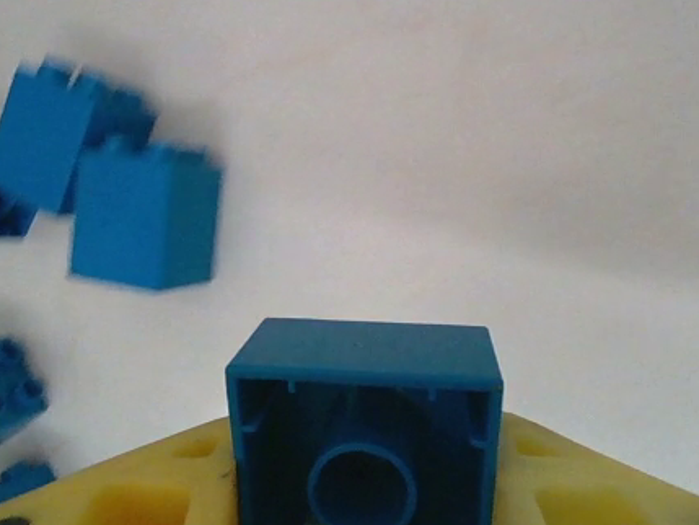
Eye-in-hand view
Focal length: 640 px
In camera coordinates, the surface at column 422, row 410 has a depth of 8.3 cm.
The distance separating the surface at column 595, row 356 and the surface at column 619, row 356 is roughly 0.6 cm.
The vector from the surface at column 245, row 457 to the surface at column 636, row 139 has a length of 14.1 cm.
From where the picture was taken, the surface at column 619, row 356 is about 17.6 cm away.
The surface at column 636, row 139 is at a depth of 17.0 cm.
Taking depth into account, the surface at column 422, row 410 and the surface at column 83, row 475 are 4.1 cm apart.
